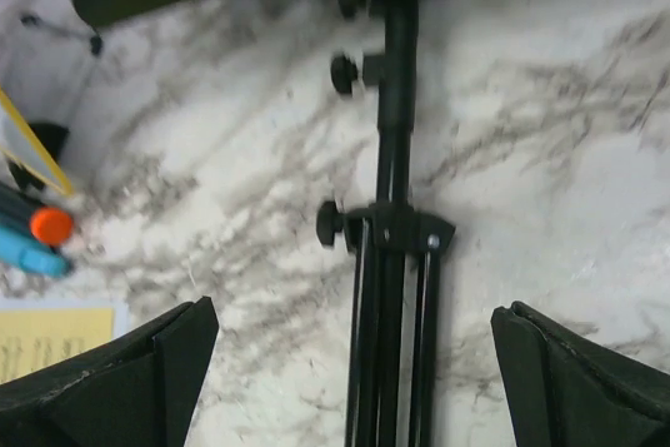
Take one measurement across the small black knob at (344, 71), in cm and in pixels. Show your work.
Real size: about 2.3 cm
Endpoints: (344, 55), (344, 95)
Apparent size = 95 - 55 = 40 px
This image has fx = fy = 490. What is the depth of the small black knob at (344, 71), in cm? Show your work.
Distance from the camera = focal length * real size / apparent size = 490 * 2.3 / 40 = 28.2 cm
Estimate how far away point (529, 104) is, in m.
0.28
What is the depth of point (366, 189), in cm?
32.6
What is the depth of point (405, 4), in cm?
29.1
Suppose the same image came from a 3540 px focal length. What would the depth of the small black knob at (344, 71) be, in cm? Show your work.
Distance from the camera = focal length * real size / apparent size = 3540 * 2.3 / 40 = 203.5 cm
